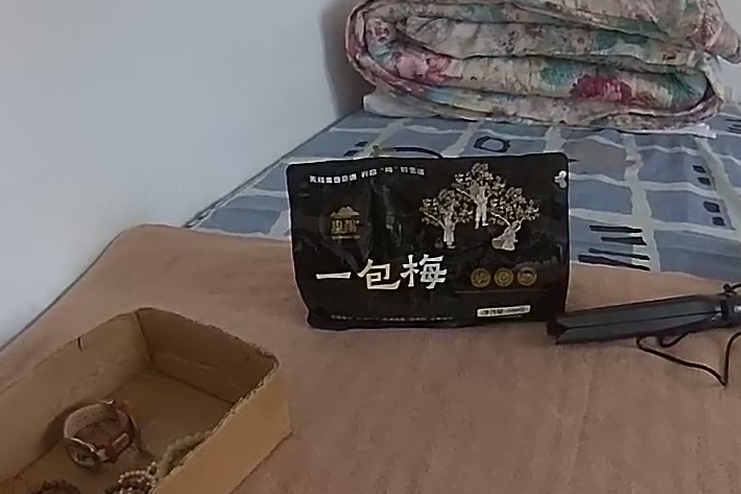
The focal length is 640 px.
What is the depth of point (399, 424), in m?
0.464
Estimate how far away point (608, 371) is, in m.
0.503
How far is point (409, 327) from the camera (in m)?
0.570
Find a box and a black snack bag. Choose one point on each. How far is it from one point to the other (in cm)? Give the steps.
Box: at (186, 377), depth ≈ 50.2 cm
Black snack bag: at (395, 240), depth ≈ 54.0 cm
Difference across the image ≈ 20.4 cm
Depth difference = 54.0 − 50.2 = 3.8 cm
Straight-line distance = √(difference across the image² + depth difference²) = √(20.4² + 3.8²) = 20.8 cm
